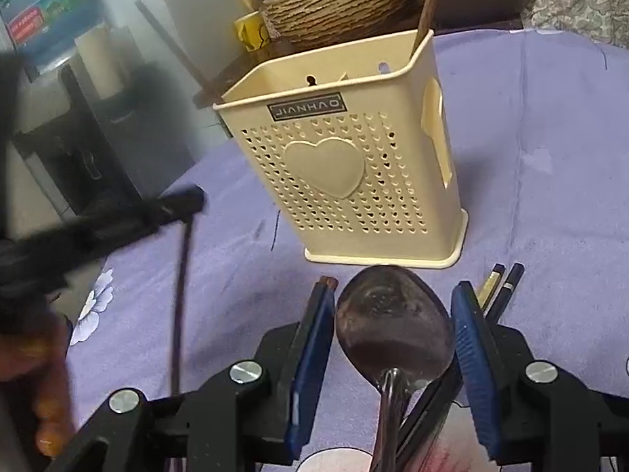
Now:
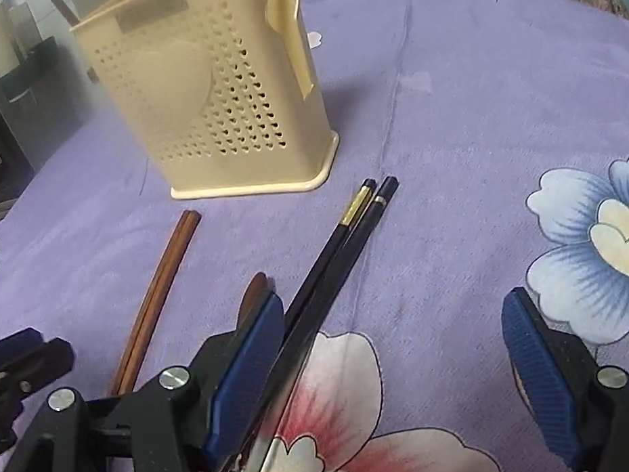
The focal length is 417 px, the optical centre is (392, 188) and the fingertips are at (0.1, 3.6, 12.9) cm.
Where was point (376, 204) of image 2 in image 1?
[505, 290]
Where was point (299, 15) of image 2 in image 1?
[443, 109]
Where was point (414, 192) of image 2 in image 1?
[538, 279]
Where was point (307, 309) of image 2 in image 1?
[444, 383]
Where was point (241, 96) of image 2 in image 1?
[390, 188]
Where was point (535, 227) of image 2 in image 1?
out of view
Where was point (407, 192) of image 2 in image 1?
[532, 278]
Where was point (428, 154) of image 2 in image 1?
[550, 241]
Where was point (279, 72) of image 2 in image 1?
[426, 169]
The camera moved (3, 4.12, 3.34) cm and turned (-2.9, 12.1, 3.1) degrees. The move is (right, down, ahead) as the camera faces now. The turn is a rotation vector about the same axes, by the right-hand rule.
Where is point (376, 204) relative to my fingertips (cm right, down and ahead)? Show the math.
Same point in image 1: (505, 290)
Lens distortion: too large to triangulate
Estimated depth ≈ 24.1 cm
Right of the camera = (x - centre x) * depth / focal length = (376 - 392) * 24.1 / 417 = -0.9 cm
Down from the camera = (y - centre y) * depth / focal length = (204 - 188) * 24.1 / 417 = 0.9 cm
From the fingertips = (right, down, depth) - fingertips = (-0.9, 0.9, 24.1) - (0.1, 3.6, 12.9) = (-1.0, -2.7, 11.2) cm
Would the fingertips close on that exact spot? no
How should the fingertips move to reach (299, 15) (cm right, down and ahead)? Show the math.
Same point in image 1: (443, 109)
Lens distortion: too large to triangulate
Estimated depth ≈ 23.8 cm
Right of the camera ≈ -5.7 cm
Down from the camera ≈ -10.7 cm
From the fingertips = (right, down, depth) - fingertips = (-5.7, -10.7, 23.8) - (0.1, 3.6, 12.9) = (-5.8, -14.3, 10.9) cm
Would the fingertips close on that exact spot? no
